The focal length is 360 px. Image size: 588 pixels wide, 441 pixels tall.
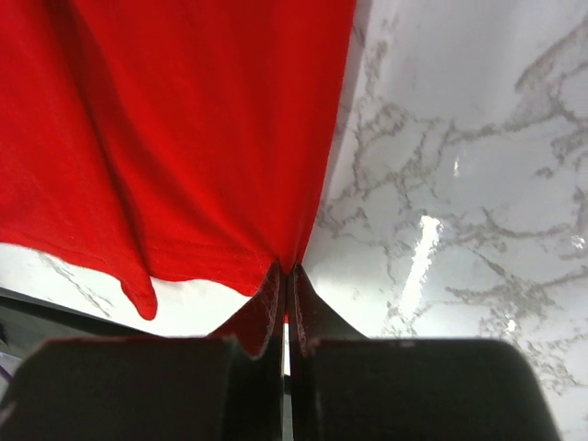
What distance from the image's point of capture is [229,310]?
0.194 metres

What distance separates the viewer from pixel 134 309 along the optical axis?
0.231 meters

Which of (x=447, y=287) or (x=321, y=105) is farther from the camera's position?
(x=447, y=287)

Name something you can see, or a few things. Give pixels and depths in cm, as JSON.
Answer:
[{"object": "red cloth", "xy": [185, 129], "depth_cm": 11.9}]

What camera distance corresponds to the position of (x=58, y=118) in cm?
13.2

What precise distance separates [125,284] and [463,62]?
0.195 meters

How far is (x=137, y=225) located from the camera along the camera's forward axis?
163mm

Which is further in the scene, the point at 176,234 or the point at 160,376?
the point at 176,234

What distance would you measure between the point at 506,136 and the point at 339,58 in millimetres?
47

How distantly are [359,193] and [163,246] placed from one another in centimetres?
9.9

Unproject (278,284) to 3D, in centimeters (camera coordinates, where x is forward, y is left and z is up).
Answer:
(11.8, 0.4, -2.1)

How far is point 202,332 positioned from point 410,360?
209mm

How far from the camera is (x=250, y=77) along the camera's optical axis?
0.328ft

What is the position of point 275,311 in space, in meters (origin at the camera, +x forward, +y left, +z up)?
(0.094, 0.004, -0.024)

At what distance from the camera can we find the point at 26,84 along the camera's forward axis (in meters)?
0.127

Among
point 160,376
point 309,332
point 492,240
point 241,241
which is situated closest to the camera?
point 160,376

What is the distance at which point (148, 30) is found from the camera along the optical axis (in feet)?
0.330

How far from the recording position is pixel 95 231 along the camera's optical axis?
175mm
